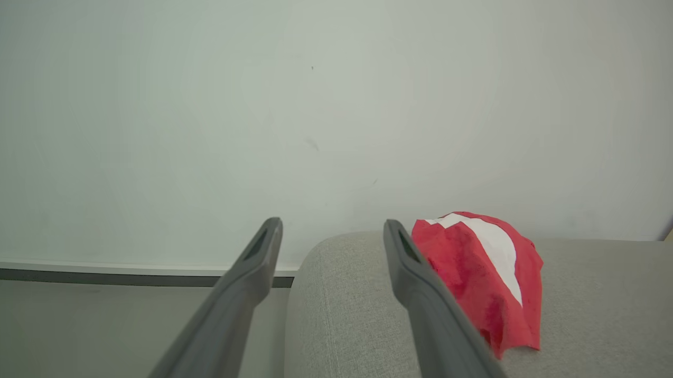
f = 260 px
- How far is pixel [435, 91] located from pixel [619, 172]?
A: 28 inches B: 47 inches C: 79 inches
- A
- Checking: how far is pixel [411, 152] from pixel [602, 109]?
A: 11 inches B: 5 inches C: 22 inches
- C
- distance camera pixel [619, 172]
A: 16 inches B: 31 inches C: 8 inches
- B
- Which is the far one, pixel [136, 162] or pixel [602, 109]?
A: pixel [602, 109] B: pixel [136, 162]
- A
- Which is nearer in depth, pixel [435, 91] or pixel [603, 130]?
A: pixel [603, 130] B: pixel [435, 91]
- B
